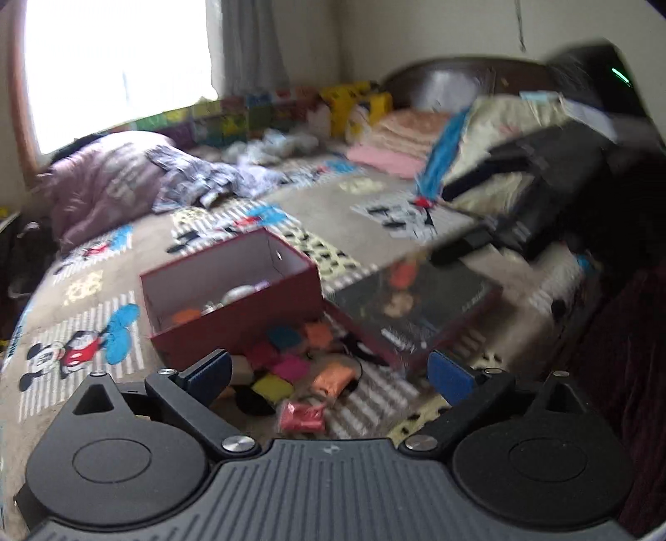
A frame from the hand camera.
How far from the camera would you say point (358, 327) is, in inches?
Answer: approximately 18.9 in
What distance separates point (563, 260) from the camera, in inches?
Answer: approximately 24.8 in
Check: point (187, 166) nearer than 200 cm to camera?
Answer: yep
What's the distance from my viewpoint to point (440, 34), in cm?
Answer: approximately 122.6 cm
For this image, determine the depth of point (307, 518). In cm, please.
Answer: approximately 4.1 cm
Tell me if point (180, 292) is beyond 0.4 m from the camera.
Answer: yep
